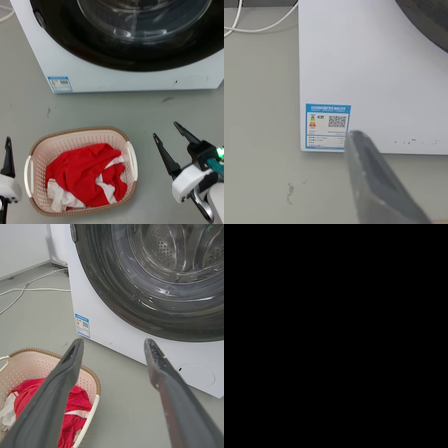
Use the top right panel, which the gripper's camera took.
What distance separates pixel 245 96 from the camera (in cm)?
80.1

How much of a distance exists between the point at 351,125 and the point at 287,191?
167 mm

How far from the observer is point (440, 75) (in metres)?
0.514

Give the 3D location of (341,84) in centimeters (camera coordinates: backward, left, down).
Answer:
(-52.4, -0.7, -4.1)

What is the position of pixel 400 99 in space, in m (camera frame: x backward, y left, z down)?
(-0.550, -0.095, -0.019)

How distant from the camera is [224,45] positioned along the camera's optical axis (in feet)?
3.151

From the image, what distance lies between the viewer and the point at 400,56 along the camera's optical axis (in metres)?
0.488

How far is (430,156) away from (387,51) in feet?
0.952

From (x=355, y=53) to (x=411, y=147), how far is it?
0.238 m

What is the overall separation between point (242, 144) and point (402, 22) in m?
0.406

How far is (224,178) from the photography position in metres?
0.637

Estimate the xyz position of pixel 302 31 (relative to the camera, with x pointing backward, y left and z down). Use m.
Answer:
(-0.455, 0.044, -0.104)

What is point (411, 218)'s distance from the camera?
0.072 meters

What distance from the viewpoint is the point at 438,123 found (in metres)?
0.594

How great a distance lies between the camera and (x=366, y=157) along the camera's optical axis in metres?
0.095

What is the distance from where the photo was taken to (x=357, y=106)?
558 millimetres

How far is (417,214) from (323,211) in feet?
1.780
